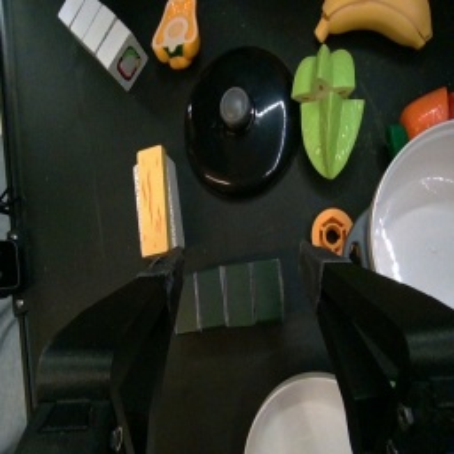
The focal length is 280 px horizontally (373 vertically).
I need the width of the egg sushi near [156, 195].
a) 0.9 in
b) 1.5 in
b
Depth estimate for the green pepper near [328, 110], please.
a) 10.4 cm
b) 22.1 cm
b
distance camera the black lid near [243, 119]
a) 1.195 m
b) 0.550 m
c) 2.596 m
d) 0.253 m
d
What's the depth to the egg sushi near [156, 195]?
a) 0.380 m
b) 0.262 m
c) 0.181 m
b
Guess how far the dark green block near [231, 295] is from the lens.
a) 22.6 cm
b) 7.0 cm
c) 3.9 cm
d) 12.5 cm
a
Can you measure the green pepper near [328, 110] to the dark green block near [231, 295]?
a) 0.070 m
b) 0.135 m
b
